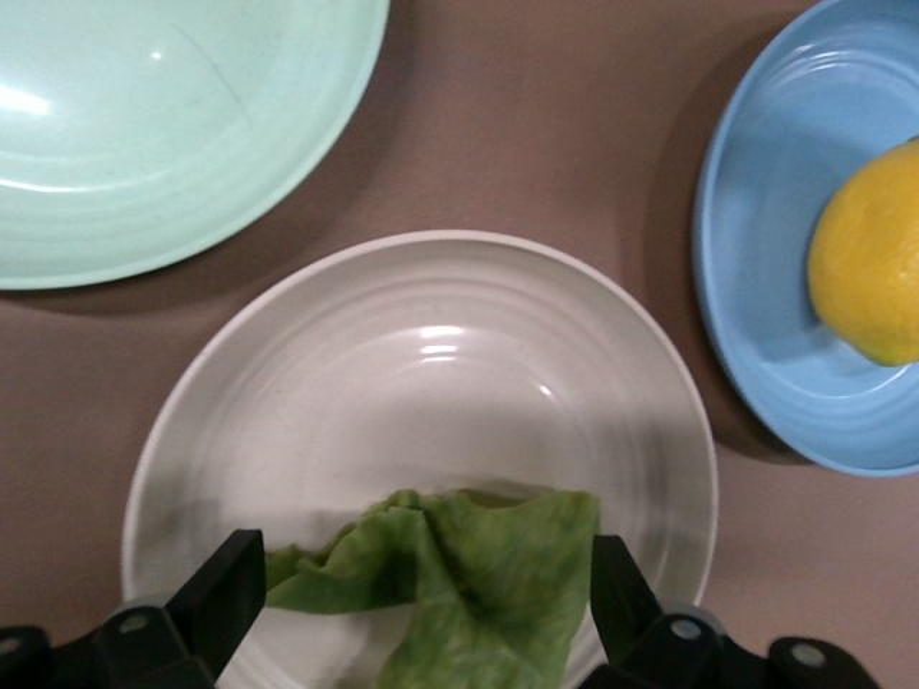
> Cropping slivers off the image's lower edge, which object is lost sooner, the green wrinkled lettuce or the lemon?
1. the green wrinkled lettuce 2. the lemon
1. the green wrinkled lettuce
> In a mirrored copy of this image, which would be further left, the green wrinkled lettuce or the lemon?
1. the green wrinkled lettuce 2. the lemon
2. the lemon
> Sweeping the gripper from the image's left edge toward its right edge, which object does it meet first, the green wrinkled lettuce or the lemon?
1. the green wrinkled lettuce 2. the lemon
1. the green wrinkled lettuce
